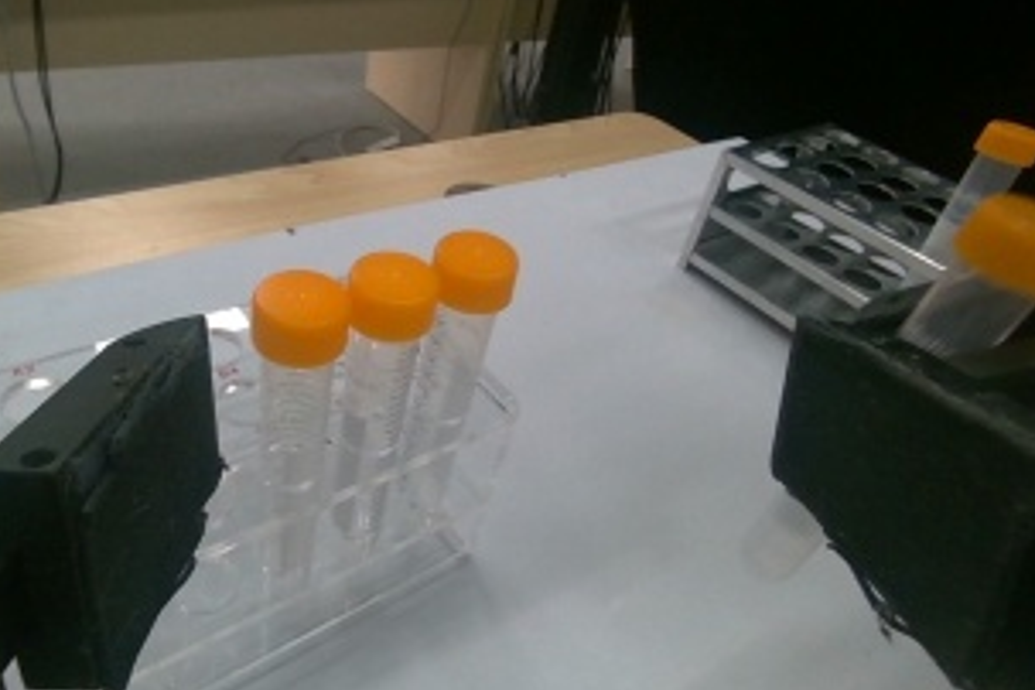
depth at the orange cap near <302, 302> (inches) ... 6.0
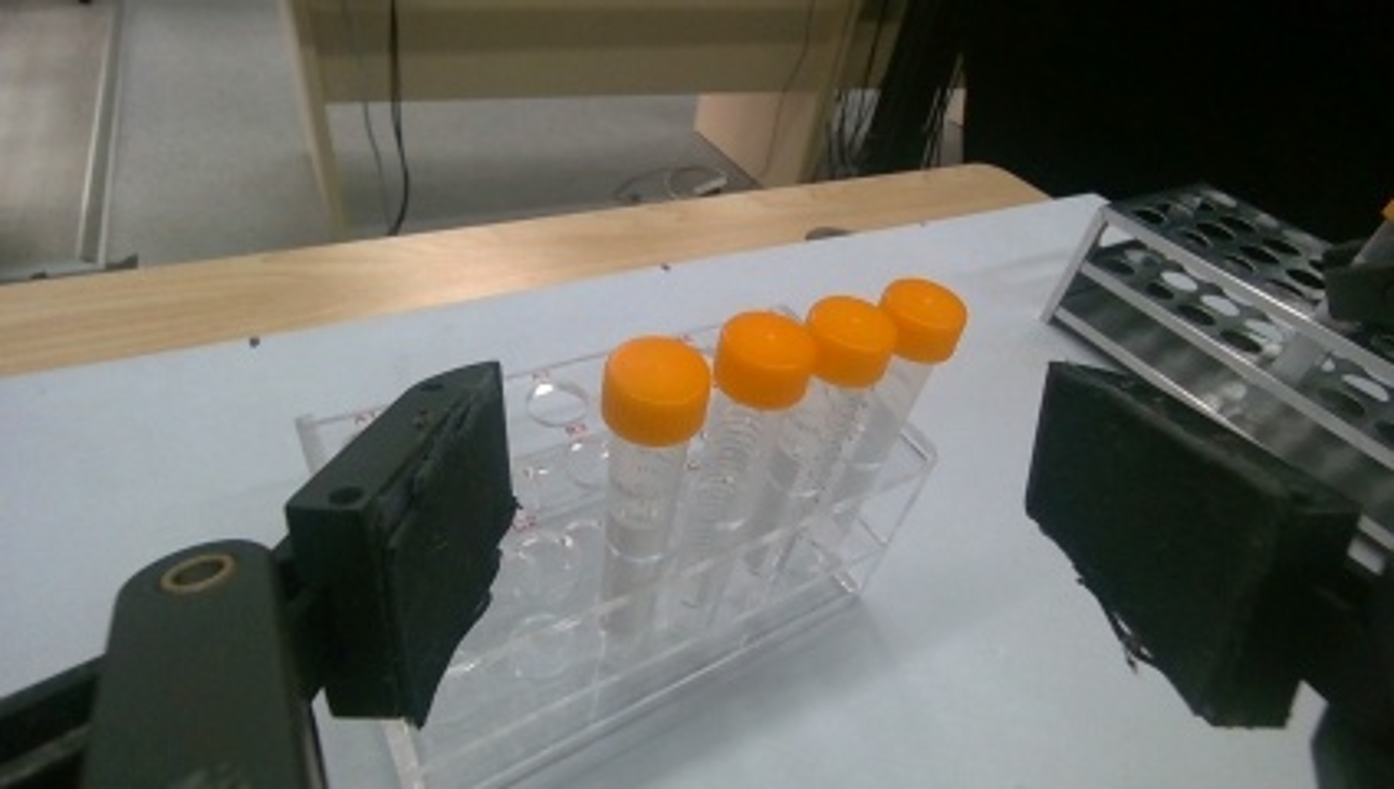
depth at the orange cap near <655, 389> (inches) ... 5.2
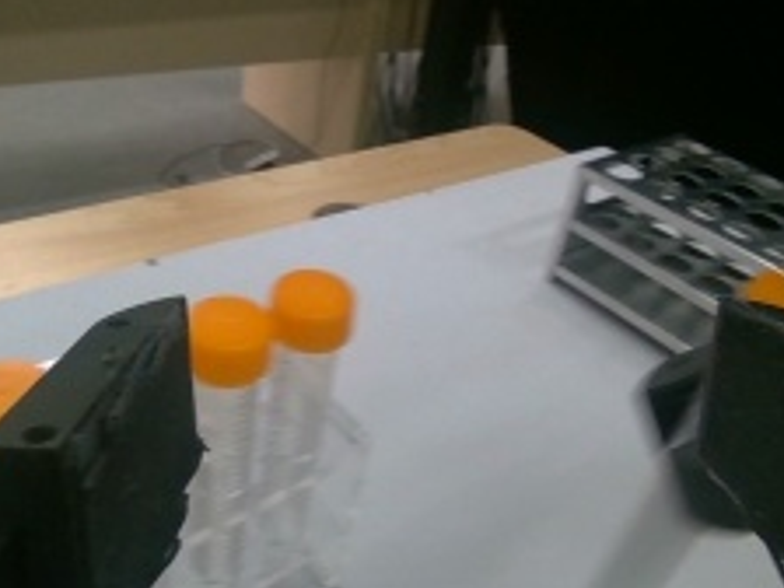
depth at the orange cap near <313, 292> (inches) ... 7.3
